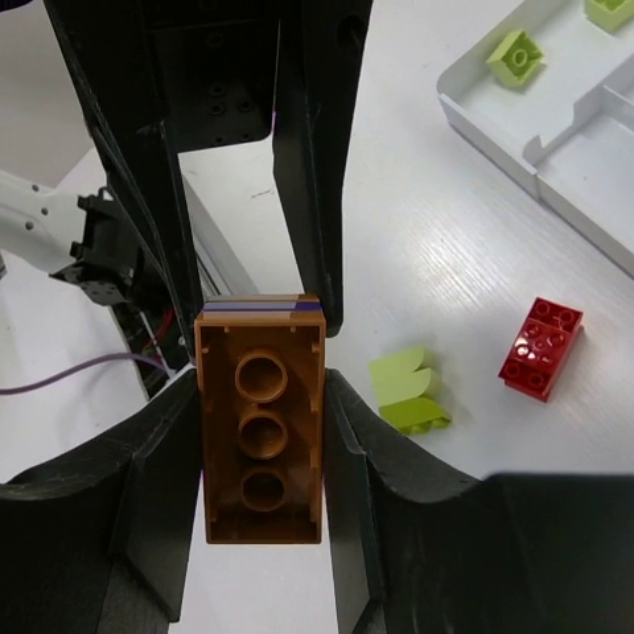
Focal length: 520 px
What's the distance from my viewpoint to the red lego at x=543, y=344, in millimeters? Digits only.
352
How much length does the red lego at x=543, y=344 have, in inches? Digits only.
2.6
